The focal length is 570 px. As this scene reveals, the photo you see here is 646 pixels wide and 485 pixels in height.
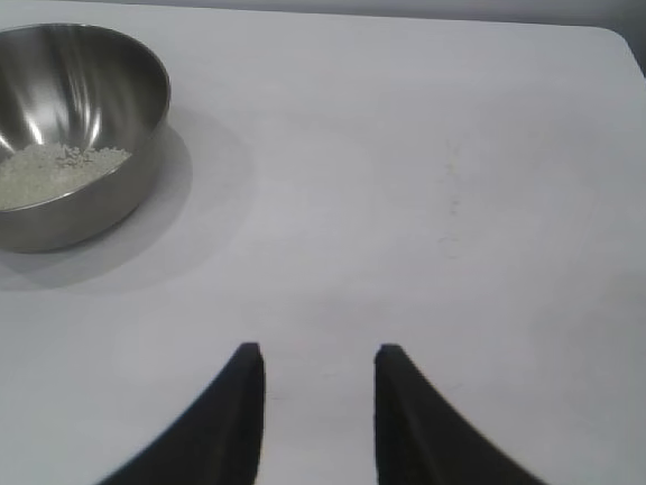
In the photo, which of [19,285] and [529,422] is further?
[19,285]

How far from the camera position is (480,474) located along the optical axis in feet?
0.247

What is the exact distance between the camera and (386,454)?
10.6 cm

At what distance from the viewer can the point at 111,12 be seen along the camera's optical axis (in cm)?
65.2

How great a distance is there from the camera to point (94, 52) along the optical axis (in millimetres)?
469

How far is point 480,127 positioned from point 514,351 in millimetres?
228

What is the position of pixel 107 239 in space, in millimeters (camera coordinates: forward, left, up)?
(430, 161, 2)

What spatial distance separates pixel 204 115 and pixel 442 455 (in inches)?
19.20

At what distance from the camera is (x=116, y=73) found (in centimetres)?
47.0

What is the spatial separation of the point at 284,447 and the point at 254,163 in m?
0.244

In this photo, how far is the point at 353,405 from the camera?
34.4cm

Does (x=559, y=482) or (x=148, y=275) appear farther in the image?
(x=148, y=275)

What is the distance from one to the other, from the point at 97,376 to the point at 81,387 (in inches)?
0.41

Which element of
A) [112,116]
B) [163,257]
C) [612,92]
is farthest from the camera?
[612,92]

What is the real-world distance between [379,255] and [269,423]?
146 millimetres

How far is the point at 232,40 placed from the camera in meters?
0.612

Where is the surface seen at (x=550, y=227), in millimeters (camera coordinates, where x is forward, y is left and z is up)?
(436, -171, 11)

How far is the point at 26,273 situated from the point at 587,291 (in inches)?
15.37

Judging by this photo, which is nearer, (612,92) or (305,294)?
(305,294)

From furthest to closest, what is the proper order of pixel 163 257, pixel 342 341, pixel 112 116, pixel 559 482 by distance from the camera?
pixel 112 116 → pixel 163 257 → pixel 342 341 → pixel 559 482

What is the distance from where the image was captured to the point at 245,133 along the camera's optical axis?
511mm

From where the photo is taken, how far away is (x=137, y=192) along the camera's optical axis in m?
0.409

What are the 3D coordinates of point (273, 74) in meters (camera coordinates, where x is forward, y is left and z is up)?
(0.572, 0.050, 0.167)
